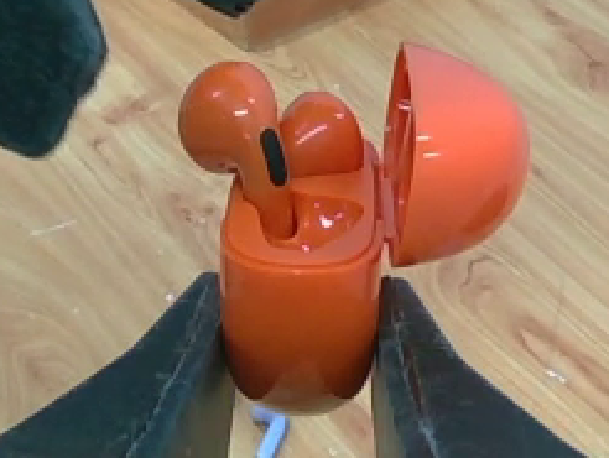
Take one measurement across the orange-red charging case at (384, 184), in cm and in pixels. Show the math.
Real span ≈ 4.9 cm
Edges: (231, 366), (481, 71)
Span in the image = √((481 - 231)² + (366 - 71)²) = 387 px
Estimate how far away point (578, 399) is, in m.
0.40
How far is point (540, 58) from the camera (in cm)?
60.0
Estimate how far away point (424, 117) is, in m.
0.11
